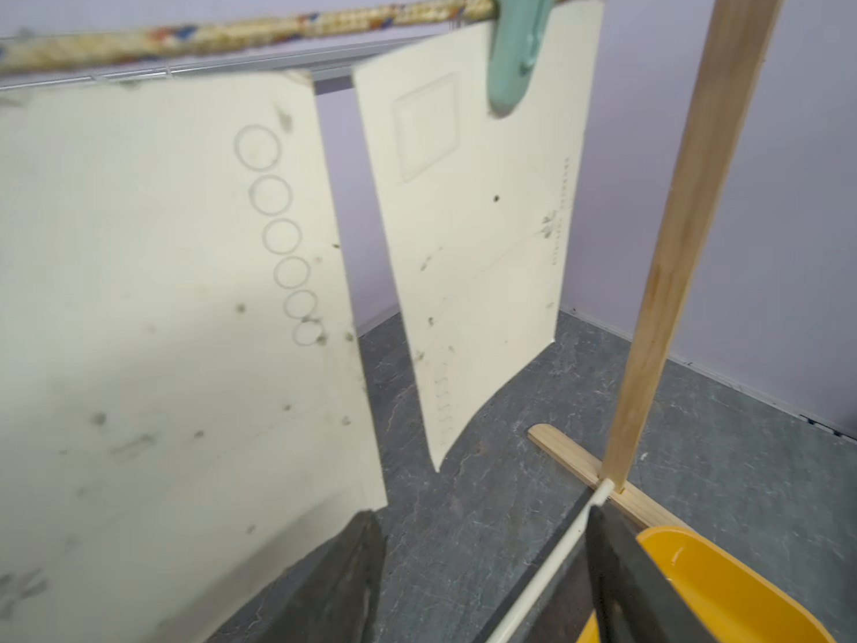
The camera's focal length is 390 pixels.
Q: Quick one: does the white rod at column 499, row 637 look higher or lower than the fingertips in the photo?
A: Lower.
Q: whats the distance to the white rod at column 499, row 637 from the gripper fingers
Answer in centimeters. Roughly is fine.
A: 33 centimeters.
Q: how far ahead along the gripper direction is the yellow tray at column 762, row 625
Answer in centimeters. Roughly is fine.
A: 12 centimeters.
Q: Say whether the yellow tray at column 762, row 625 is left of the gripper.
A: No.
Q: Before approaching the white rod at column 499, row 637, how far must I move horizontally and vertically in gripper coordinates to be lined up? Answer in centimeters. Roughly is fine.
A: 2 centimeters to the right, then 30 centimeters down.
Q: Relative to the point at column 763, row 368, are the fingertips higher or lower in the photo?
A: Lower.
